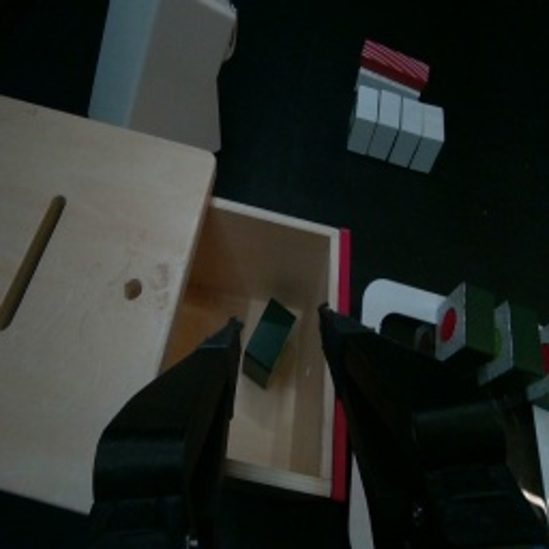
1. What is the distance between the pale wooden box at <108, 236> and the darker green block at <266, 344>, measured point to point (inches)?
4.2
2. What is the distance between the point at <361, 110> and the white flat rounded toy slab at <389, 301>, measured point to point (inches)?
6.1
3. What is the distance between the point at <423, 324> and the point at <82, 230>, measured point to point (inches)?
9.1
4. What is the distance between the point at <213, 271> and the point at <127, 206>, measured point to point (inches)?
3.2
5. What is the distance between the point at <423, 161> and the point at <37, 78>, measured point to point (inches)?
16.2
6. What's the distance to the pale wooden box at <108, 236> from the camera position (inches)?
6.6
